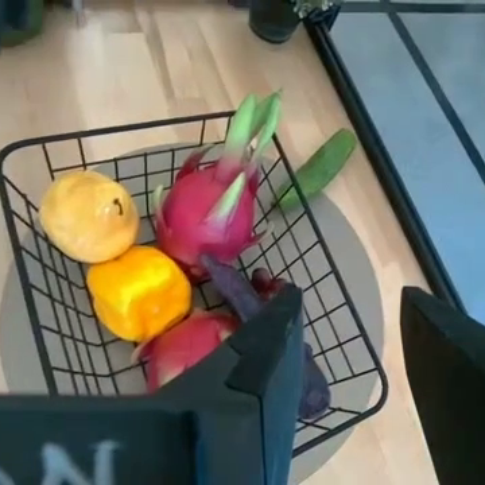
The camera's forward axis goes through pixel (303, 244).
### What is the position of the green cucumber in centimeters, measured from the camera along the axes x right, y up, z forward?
2.1, 8.7, 52.7

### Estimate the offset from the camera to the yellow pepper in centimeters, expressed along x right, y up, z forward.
-12.9, -4.5, 35.0

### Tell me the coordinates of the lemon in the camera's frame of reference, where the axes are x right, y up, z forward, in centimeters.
-16.4, 1.9, 34.1

